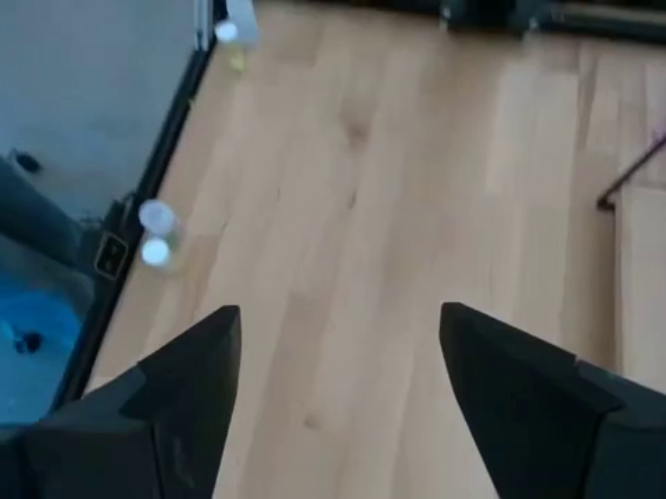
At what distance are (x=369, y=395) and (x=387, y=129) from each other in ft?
1.035

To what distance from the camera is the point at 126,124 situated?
1.584m

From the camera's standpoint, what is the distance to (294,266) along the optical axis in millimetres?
507

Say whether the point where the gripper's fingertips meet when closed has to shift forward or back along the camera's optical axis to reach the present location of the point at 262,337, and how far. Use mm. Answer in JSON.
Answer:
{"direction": "forward", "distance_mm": 372}

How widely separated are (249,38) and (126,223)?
0.302 m

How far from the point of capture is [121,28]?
173.8 cm

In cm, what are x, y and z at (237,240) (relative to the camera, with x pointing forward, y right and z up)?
(51.9, -11.2, 1.1)

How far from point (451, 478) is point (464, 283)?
0.637 ft

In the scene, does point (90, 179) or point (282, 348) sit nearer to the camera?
point (282, 348)

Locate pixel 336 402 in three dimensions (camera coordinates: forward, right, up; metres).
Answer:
(0.459, 0.003, -0.156)

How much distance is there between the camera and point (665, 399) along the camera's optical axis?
0.215 ft

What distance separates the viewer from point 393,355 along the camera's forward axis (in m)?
0.473

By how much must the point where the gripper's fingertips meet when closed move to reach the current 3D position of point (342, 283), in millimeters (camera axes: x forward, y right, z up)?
(390, 6, -20)

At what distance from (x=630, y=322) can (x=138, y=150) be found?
1.535 meters

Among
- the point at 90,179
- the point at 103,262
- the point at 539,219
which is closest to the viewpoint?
the point at 103,262

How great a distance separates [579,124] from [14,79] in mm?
1984

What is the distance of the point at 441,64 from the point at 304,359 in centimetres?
41.2

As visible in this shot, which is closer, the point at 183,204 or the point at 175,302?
the point at 175,302

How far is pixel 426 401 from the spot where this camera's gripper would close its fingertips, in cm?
38.4

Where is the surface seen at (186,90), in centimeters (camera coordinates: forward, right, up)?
(58.9, -19.8, 21.4)

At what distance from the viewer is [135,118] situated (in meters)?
1.590

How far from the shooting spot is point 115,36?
1722 millimetres

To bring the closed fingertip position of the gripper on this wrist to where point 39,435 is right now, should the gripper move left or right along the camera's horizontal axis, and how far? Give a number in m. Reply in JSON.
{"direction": "left", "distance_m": 0.025}

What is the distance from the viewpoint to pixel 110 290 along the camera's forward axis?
0.496 meters

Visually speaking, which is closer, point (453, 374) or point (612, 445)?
point (612, 445)

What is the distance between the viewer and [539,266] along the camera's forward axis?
0.500 metres

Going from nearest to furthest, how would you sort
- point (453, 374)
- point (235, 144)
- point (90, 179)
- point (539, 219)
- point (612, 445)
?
point (612, 445), point (453, 374), point (539, 219), point (235, 144), point (90, 179)
